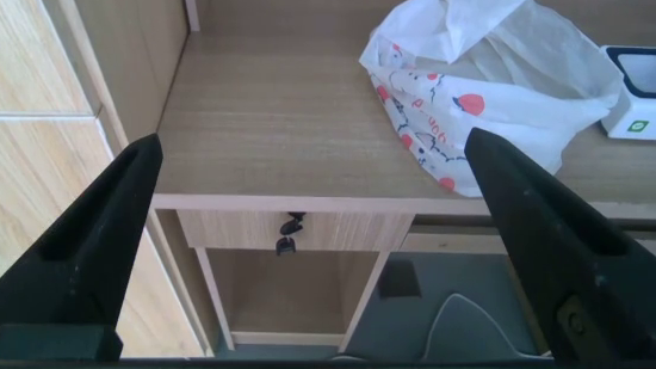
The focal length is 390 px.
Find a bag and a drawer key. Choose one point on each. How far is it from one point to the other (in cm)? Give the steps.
Bag: at (478, 60), depth ≈ 58.0 cm
Drawer key: at (288, 244), depth ≈ 49.1 cm
Difference in the image plane ≈ 38.7 cm
Depth difference = 58.0 − 49.1 = 8.9 cm
Total distance = √(difference in the image plane² + depth difference²) = √(38.7² + 8.9²) = 39.7 cm
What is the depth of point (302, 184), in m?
0.445
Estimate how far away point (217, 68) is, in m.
0.576
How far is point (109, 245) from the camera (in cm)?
9.2
